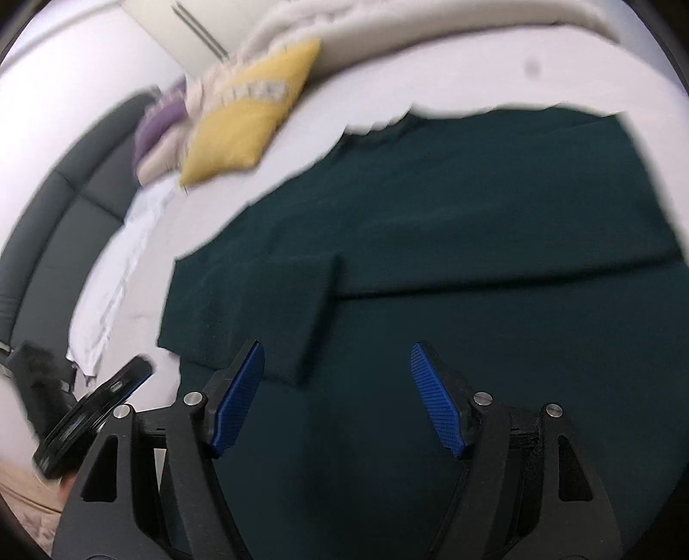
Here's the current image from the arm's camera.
Estimate the distance from the camera to the point at (390, 415). Roughly is fine.
0.14 m.
How far off is the point at (292, 273) from whoever took this picture? Roughly is fine.
0.21 m.
From where this photo was taken, how far away is the point at (436, 303)? Roughly is fine.
0.16 m.
Need depth of the point at (311, 85) from the camera. Roughly is fine.
0.61 m.
Determine whether the point at (223, 306) or the point at (205, 80) is closer to the camera.
The point at (223, 306).
need distance the point at (223, 306) to the point at (390, 415)
Roughly is fine.
0.19 m.
